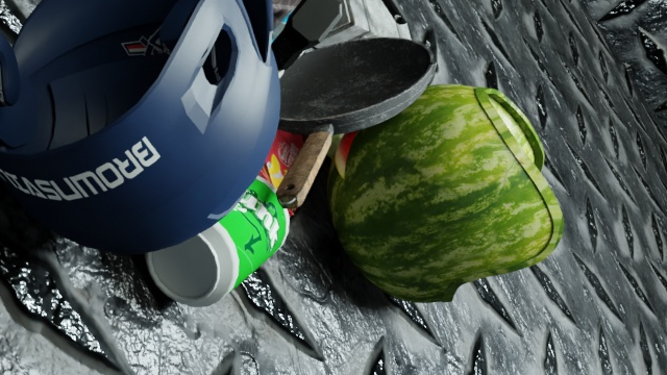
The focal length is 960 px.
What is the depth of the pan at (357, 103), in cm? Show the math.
Edges: (277, 196), (433, 51)
Real size ≈ 22.0 cm
Apparent size = √((433 − 277)² + (196 − 51)²) = 213 px
Distance from the camera = focal length × real size / apparent size = 960 × 22.0 / 213 = 99.2 cm
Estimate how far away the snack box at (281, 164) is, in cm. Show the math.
Edges: (298, 135), (272, 190)
Real size ≈ 6.9 cm
Apparent size = √((298 − 272)² + (190 − 135)²) = 61 px
Distance from the camera = focal length × real size / apparent size = 960 × 6.9 / 61 = 108.6 cm
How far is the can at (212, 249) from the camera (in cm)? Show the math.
Edges: (162, 293), (286, 209)
Real size ≈ 13.4 cm
Apparent size = √((286 − 162)² + (293 − 209)²) = 150 px
Distance from the camera = focal length × real size / apparent size = 960 × 13.4 / 150 = 85.8 cm
